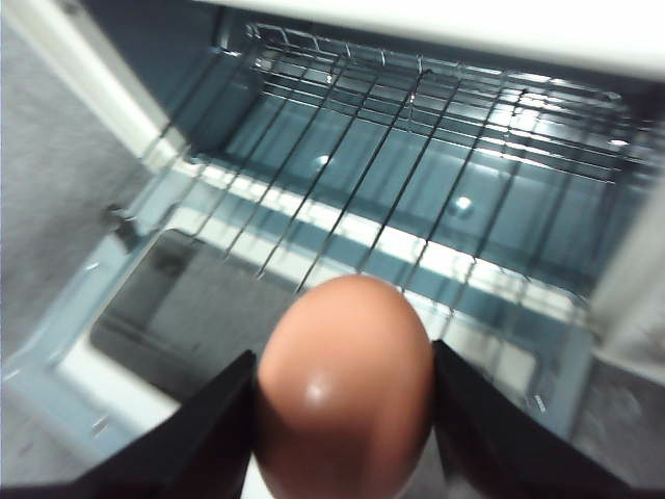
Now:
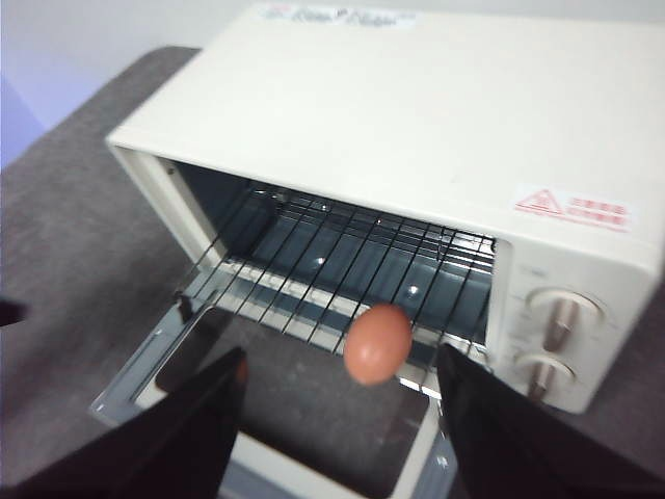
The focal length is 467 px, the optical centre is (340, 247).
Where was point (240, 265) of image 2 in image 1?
[205, 166]
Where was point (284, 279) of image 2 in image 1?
[267, 186]
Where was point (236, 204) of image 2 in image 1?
[192, 71]
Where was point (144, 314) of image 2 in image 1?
[86, 236]
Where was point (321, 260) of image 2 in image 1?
[324, 159]
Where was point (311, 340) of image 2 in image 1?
[307, 282]
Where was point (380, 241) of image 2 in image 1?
[414, 129]
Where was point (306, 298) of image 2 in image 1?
[300, 217]
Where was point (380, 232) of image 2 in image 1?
[415, 114]
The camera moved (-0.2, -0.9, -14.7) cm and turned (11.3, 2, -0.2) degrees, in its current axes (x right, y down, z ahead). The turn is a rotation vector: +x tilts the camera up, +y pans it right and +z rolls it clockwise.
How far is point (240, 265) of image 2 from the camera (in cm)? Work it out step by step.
Same point in image 1: (205, 166)
Lens distortion: small
Corrected for the turn = (205, 166) rotated by (-11.3, -2, 0.2) degrees = (189, 258)
Disparity in x = 189 - 240 = -51 px
Pixels from centre = 189 - 340 = -151 px
Depth = (focal length * move right - pixels from centre * move ahead) / disparity = (467 * (-0.2) - (-151) * (-14.7)) / (-51) = (-93.4 - 2219.7) / (-51) = -2313.1 / (-51) = 45.4 cm
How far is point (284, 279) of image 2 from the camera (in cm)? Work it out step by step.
Same point in image 1: (267, 186)
Lens distortion: small
Corrected for the turn = (267, 186) rotated by (-11.3, -2, 0.2) degrees = (251, 278)
Disparity in x = 251 - 284 = -33 px
Pixels from centre = 251 - 340 = -89 px
Depth = (focal length * move right - pixels from centre * move ahead) / disparity = (467 * (-0.2) - (-89) * (-14.7)) / (-33) = (-93.4 - 1308.3) / (-33) = -1401.7 / (-33) = 42.5 cm
